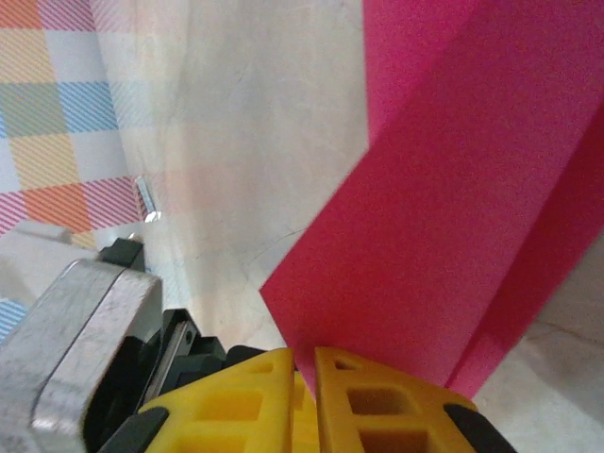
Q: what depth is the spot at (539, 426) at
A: 8.6 cm
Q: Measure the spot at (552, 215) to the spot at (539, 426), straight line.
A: 5.3 cm
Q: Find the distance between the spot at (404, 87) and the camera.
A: 9.7 cm
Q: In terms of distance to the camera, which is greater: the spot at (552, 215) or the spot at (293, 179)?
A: the spot at (293, 179)
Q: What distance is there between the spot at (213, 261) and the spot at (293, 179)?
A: 15.7 cm
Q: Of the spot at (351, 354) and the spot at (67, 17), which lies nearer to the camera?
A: the spot at (351, 354)
